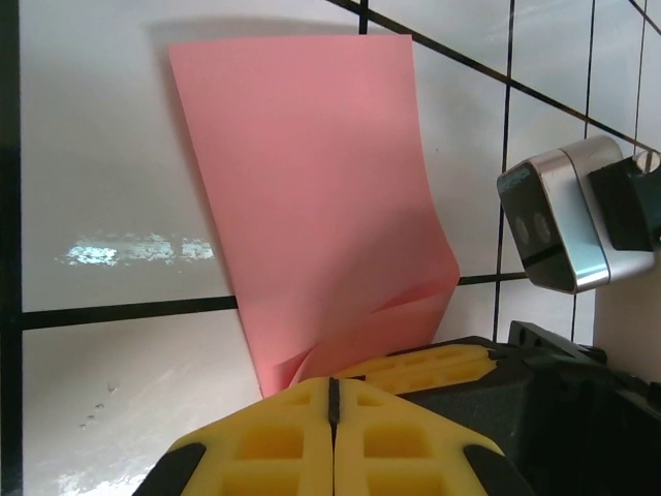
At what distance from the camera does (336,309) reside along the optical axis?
0.145m

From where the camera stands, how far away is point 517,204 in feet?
0.439

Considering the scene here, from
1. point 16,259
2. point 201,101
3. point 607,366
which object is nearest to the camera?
point 16,259

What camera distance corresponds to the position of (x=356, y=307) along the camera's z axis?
0.496 ft

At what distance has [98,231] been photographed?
0.320 ft

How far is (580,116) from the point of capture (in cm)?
26.2

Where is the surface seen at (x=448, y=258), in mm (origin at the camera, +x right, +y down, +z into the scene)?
(54, 4, 183)

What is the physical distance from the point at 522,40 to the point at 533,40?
12 millimetres

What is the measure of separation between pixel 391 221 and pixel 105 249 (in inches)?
3.95

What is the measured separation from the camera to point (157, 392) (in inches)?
4.28

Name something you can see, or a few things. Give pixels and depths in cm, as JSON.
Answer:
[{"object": "paper", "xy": [320, 186], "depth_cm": 13.7}]

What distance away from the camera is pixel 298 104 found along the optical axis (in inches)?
5.13

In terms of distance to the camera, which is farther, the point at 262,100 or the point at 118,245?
the point at 262,100

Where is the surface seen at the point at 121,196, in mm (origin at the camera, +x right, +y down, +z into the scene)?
(-51, -13, 100)

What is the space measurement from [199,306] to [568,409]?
0.103 m

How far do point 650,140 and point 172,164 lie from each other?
0.413 m

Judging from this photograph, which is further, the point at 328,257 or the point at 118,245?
the point at 328,257

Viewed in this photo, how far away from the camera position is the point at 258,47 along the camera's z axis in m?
0.120
